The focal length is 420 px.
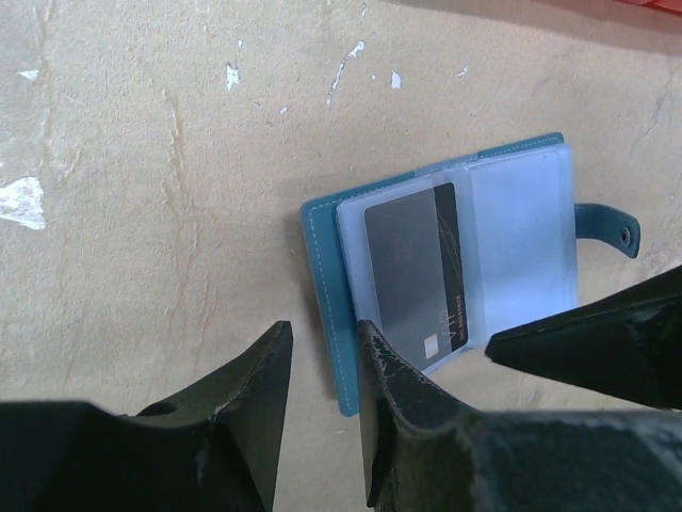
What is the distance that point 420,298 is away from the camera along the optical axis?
0.630ft

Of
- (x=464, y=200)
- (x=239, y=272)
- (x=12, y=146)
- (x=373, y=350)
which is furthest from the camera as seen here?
(x=464, y=200)

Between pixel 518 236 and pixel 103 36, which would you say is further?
pixel 518 236

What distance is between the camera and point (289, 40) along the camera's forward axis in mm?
162

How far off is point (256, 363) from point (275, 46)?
12.3 cm

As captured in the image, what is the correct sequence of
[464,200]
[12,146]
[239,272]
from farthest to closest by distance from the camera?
[464,200]
[239,272]
[12,146]

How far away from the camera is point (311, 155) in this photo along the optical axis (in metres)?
0.17

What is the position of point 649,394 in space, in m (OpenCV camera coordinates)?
(0.107, 0.047, 0.145)

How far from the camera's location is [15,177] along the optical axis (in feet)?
0.45

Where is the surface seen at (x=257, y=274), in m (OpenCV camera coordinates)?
(-0.037, 0.006, 0.175)

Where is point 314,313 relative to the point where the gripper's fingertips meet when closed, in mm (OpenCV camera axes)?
(-6, -1, 41)

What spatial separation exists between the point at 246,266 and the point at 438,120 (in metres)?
0.11

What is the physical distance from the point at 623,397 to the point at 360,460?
12.8 cm

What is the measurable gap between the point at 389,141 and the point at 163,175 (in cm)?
9.6

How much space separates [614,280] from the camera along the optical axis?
271mm

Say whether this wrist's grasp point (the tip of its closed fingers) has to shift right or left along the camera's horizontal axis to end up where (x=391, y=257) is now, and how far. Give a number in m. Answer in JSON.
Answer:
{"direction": "right", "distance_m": 0.028}

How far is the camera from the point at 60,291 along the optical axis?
0.15m

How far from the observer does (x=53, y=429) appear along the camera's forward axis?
0.103ft

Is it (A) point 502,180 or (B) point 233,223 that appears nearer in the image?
(B) point 233,223

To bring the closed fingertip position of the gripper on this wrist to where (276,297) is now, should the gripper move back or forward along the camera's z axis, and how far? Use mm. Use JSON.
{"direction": "forward", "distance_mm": 32}

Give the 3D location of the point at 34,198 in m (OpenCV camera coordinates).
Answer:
(-0.106, -0.021, 0.139)

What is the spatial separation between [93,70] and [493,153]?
0.573 ft

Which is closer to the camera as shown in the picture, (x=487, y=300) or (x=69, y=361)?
(x=69, y=361)

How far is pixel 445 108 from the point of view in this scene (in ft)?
0.64

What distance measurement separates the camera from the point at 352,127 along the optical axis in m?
0.18

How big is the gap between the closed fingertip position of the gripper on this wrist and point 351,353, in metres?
0.04

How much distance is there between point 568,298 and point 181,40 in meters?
0.23
